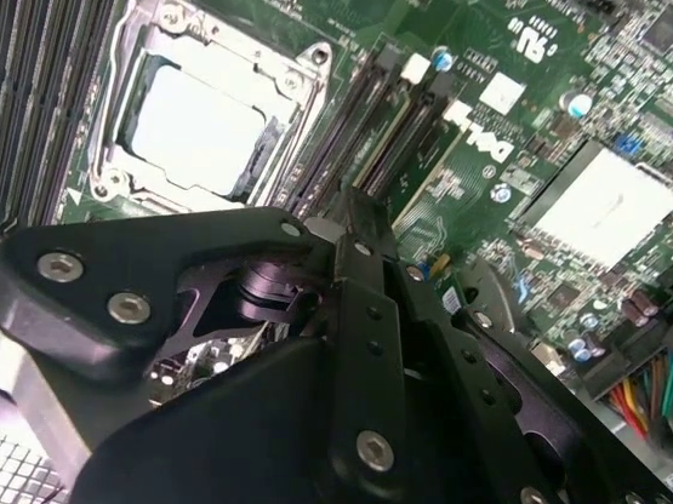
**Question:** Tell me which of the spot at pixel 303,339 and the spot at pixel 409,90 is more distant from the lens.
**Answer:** the spot at pixel 409,90

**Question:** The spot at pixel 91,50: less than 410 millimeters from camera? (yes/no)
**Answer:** yes

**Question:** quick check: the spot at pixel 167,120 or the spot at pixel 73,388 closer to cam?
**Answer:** the spot at pixel 73,388

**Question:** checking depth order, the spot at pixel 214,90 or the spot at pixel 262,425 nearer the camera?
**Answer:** the spot at pixel 262,425

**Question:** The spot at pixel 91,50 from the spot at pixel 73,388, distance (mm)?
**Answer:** 149 millimeters

